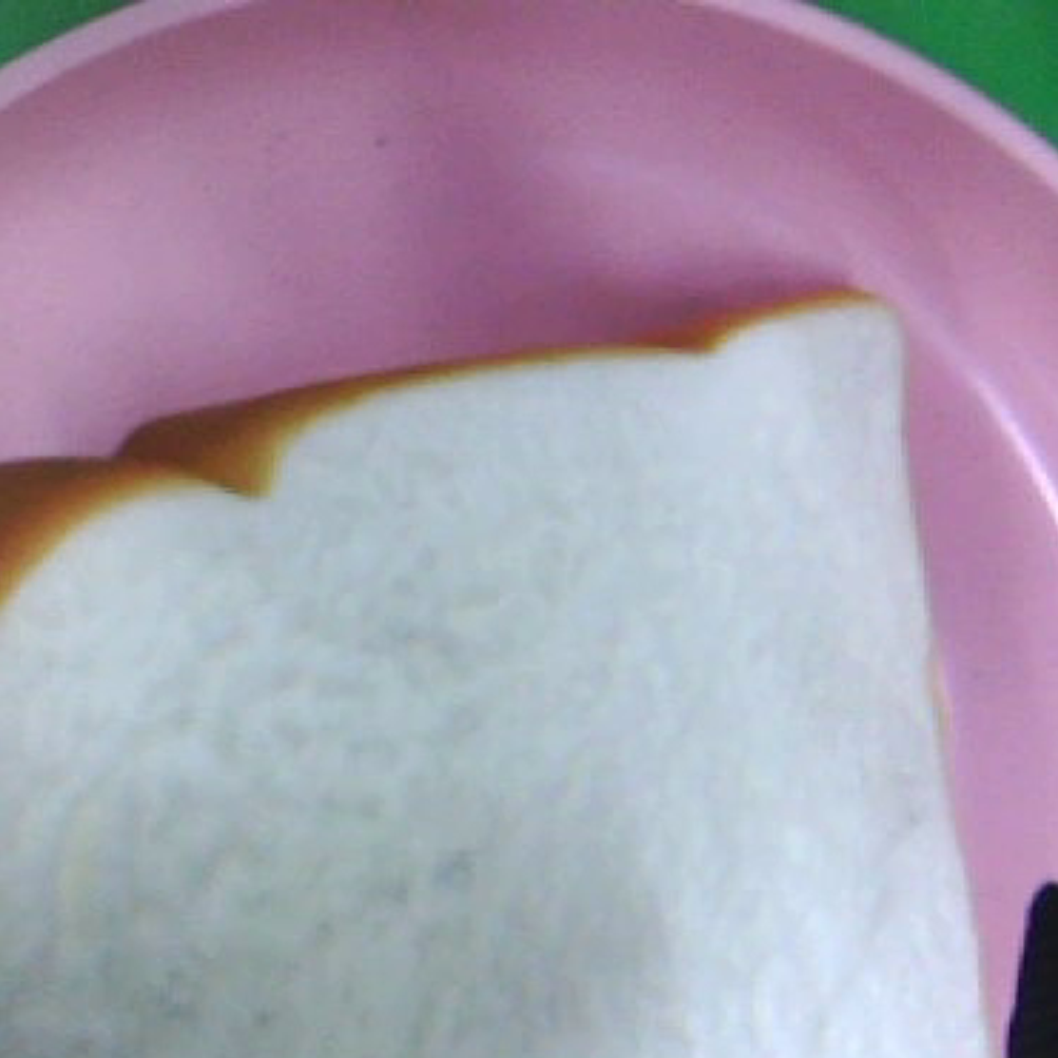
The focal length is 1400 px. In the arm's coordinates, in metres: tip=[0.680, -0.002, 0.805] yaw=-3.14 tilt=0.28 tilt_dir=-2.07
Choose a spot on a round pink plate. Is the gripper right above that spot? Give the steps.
Round pink plate: at (203, 201)
Going straight down, the gripper lands at: (375, 813)
Error right in the picture ≈ -0.022 m
Error up in the picture ≈ 0.074 m
Picture right, in the arm's axes = (cos(yaw), sin(yaw)) = (cos(-3.14), sin(-3.14)) = (-1.000, -0.002)
Picture up, in the arm's axes = (-sin(yaw), cos(yaw)) = (0.002, -1.000)
Move = error right × picture right + error up × picture up = -0.022 × (-1.000, -0.002) + 0.074 × (0.002, -1.000) = (0.022, -0.074) m
Goal = tip + move = (0.680, -0.002) + (0.022, -0.074) = (0.702, -0.076) m
Distance to move = √(0.022² + (-0.074)²) = 0.077 m
Lined up (within 0.02 m)? 0.077 ≥ 0.02, so no
